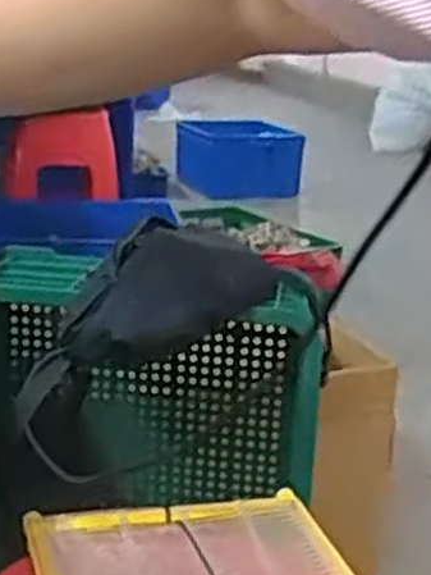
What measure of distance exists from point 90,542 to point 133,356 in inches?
7.13

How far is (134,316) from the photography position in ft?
2.86

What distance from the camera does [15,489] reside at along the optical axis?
112.9 cm

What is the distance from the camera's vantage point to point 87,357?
2.808 ft

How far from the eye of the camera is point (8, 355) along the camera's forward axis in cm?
108.5

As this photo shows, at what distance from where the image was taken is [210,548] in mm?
767

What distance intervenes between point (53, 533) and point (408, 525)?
1.14 m

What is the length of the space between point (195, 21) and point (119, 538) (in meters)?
0.50

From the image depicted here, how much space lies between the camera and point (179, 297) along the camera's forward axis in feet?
2.92

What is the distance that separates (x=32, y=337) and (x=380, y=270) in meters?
1.81

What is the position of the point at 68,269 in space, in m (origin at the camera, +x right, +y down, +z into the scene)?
(-0.160, -0.020, 1.022)

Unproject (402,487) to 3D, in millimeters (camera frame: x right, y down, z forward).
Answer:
(345, 371, 1814)

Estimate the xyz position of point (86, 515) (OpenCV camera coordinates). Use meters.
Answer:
(-0.107, 0.188, 0.784)

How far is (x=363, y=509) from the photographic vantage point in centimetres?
137.8

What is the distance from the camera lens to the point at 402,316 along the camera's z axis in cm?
273.1

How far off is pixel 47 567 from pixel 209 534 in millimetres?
136

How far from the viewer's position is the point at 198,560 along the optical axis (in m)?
0.75
